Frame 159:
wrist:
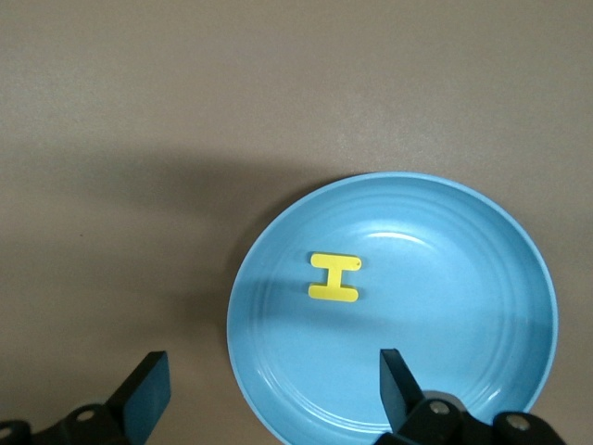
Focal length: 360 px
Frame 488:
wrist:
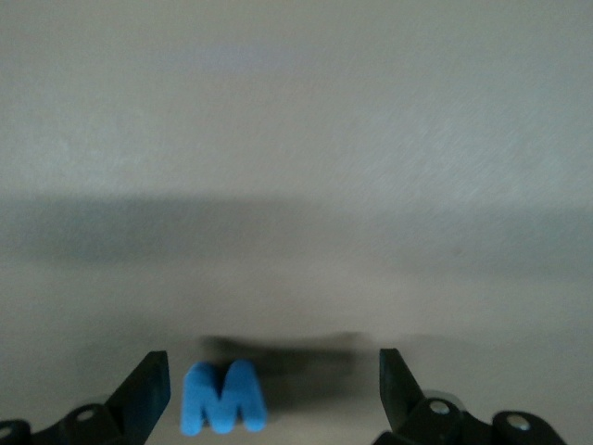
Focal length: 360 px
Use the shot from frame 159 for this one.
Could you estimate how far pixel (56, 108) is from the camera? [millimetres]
227
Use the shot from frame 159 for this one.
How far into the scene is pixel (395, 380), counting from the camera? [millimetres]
123
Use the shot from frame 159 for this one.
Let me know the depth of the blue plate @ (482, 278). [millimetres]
225
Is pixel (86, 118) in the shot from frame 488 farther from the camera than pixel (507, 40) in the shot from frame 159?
no
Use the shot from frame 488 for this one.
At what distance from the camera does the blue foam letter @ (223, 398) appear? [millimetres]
164
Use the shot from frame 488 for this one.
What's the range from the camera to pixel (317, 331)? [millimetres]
168
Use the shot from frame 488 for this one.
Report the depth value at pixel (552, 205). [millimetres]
161
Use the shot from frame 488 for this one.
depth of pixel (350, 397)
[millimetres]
170
